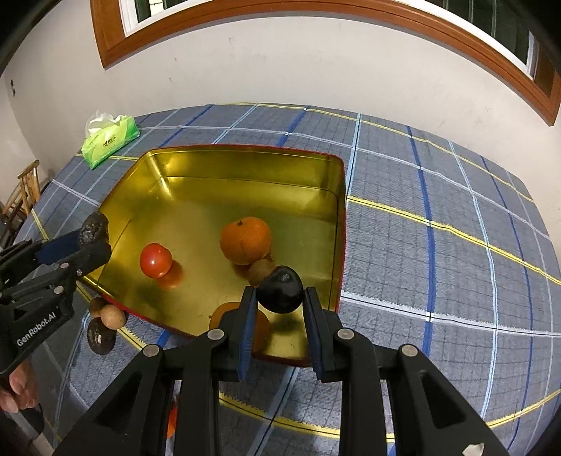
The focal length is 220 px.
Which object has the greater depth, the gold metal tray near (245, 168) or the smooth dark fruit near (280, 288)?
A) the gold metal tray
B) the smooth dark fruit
A)
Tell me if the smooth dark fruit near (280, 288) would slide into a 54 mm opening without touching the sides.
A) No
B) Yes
B)
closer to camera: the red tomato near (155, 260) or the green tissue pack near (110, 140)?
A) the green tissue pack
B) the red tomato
B)
